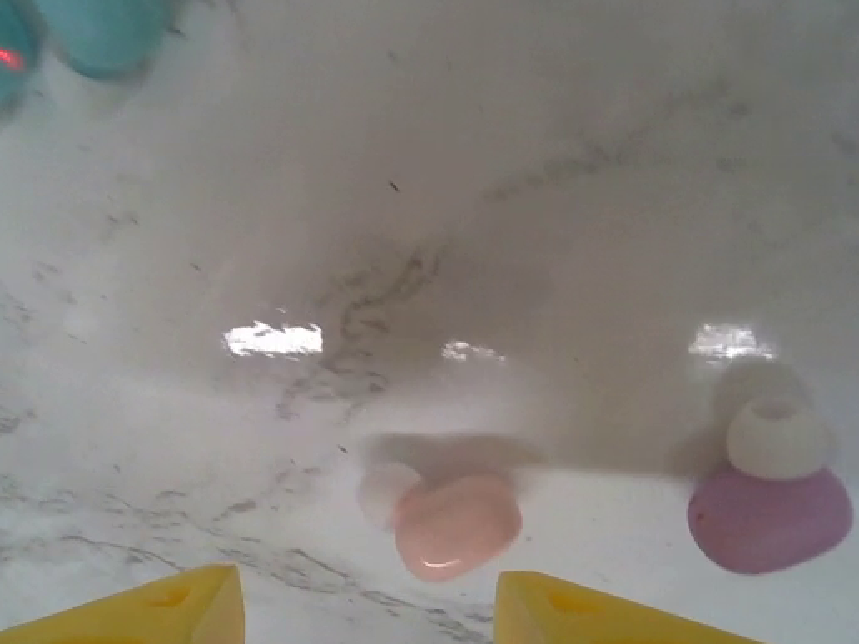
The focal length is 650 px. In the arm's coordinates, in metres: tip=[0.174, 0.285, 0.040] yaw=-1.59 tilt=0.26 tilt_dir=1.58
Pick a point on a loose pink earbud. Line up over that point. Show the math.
Loose pink earbud: pixel (455, 526)
Spot straight below the gripper: (414, 473)
Error right in the picture: about 0.008 m
Error up in the picture: about -0.004 m
Picture right, in the arm's axes = (cos(yaw), sin(yaw)) = (cos(-1.59), sin(-1.59)) = (-0.019, -1.000)
Picture up, in the arm's axes = (-sin(yaw), cos(yaw)) = (1.000, -0.019)
Move = error right * picture right + error up * picture up = 0.008 * (-0.019, -1.000) + (-0.004) * (1.000, -0.019) = (-0.004, -0.008) m
Goal = tip + move = (0.174, 0.285) + (-0.004, -0.008) = (0.170, 0.277) m
Distance to move = sqrt((-0.004)^2 + (-0.008)^2) = 0.009 m
Lined up before moving (within 0.02 m)? 0.009 < 0.02, so yes
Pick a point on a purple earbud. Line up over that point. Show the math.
Purple earbud: pixel (769, 506)
Spot straight below the gripper: (414, 473)
Error right in the picture: about 0.053 m
Error up in the picture: about 0.013 m (measured parallel to the ground, though from here the point appears below the landing spot)
Picture right, in the arm's axes = (cos(yaw), sin(yaw)) = (cos(-1.59), sin(-1.59)) = (-0.019, -1.000)
Picture up, in the arm's axes = (-sin(yaw), cos(yaw)) = (1.000, -0.019)
Move = error right * picture right + error up * picture up = 0.053 * (-0.019, -1.000) + 0.013 * (1.000, -0.019) = (0.012, -0.053) m
Goal = tip + move = (0.174, 0.285) + (0.012, -0.053) = (0.186, 0.232) m
Distance to move = sqrt(0.012^2 + (-0.053)^2) = 0.054 m
Lined up before moving (within 0.02 m)? 0.054 >= 0.02, so no
